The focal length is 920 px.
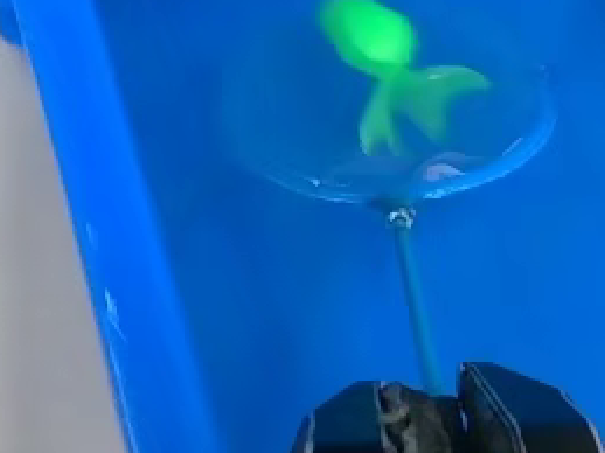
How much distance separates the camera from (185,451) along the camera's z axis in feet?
0.339

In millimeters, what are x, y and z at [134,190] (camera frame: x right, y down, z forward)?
(-22, -4, 124)

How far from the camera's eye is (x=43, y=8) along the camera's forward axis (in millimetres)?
138

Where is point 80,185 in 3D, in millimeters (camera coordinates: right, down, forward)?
(-29, -5, 123)

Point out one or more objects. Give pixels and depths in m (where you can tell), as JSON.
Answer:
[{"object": "green fish", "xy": [388, 50], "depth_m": 0.182}, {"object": "net", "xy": [388, 117]}]

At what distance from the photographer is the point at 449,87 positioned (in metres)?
0.186

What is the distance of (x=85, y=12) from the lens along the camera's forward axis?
13.9 cm

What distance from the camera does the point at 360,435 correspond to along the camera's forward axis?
0.241 feet

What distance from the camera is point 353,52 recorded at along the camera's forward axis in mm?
183

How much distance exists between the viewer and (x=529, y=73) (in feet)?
0.655

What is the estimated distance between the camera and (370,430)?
74 mm
